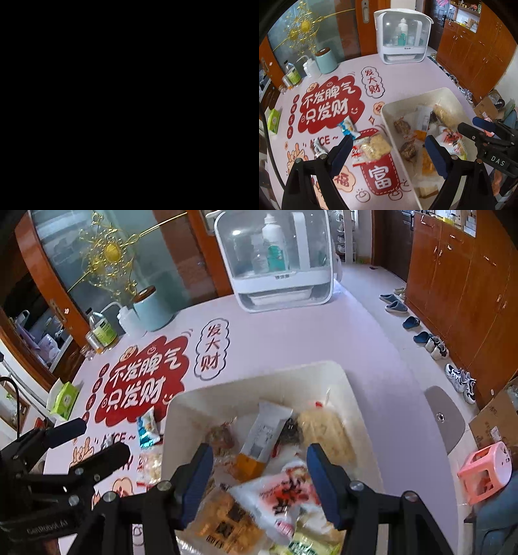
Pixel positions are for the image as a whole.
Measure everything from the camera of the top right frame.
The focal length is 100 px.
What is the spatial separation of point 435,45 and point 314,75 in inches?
115.68

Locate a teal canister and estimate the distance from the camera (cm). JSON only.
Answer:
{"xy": [326, 60], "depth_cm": 40.2}

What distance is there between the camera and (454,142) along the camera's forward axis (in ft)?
0.64

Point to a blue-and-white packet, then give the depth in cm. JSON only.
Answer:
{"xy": [347, 127], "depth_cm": 28.4}

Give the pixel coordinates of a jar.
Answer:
(287,81)

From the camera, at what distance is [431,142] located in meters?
0.09

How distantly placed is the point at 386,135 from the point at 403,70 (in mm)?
334

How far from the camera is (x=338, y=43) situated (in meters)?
0.47

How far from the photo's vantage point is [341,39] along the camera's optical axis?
17.58 inches

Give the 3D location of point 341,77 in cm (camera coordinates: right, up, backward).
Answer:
(-23.3, 16.1, -44.3)

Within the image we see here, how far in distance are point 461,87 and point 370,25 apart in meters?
1.82

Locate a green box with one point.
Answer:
(273, 119)

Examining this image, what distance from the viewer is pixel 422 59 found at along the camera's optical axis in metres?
0.49

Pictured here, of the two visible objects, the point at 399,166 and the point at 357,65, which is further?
the point at 357,65

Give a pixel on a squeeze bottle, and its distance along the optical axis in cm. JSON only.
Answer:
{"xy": [309, 68], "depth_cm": 38.4}

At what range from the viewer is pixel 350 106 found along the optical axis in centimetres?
35.3

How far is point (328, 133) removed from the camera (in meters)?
0.29

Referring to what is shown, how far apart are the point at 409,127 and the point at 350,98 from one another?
25.0 centimetres

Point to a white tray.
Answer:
(386, 116)

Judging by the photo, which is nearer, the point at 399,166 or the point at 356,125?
the point at 399,166

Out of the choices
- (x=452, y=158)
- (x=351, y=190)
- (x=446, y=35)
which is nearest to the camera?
(x=452, y=158)

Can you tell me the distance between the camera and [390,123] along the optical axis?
11.69 inches

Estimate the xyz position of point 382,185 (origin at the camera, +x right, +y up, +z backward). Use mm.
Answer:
(-15, -210, -217)
